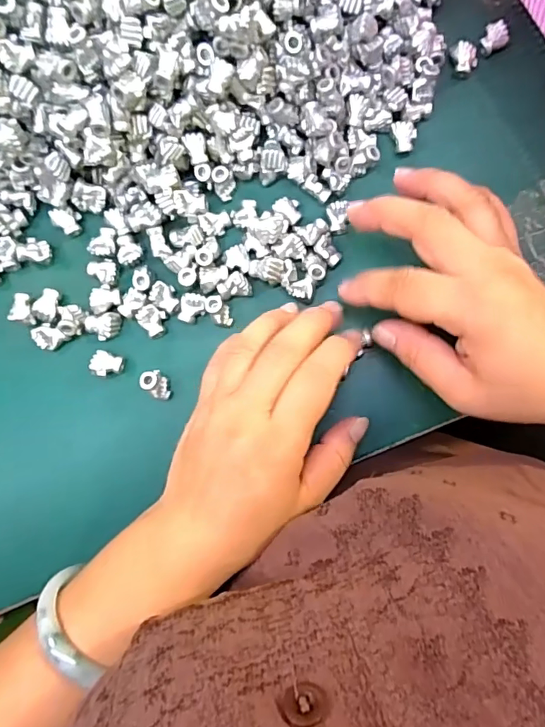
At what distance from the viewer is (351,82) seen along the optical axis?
0.261 metres

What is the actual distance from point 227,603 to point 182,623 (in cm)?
1.8

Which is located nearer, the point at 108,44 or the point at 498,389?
the point at 498,389

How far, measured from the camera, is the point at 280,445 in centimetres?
22.4

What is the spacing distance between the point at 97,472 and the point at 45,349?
7.6cm

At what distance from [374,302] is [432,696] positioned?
0.158m

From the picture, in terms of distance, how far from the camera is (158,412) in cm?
28.6

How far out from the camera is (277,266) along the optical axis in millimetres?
271

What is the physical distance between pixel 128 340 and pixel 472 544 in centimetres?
20.9

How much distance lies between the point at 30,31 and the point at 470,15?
23.9 centimetres

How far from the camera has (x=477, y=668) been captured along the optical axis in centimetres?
14.1

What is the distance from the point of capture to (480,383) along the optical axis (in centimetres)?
21.8

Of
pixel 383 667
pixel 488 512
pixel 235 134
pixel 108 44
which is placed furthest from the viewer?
pixel 235 134

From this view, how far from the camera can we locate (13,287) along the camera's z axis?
300mm

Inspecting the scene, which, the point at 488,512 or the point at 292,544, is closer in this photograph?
the point at 488,512

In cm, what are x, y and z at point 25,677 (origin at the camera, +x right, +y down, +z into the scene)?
(-10.9, 14.0, 23.1)

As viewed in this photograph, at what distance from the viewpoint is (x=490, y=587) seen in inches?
6.09

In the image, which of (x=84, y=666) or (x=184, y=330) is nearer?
(x=84, y=666)

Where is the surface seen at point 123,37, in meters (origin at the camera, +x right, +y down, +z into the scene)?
(-0.071, -0.156, 0.243)

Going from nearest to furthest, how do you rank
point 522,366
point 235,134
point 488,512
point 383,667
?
1. point 383,667
2. point 488,512
3. point 522,366
4. point 235,134

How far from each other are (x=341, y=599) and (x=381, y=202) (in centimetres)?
17.6

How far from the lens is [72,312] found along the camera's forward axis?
0.287 meters

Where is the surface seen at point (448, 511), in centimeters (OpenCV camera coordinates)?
(6.6, 5.6, 18.1)
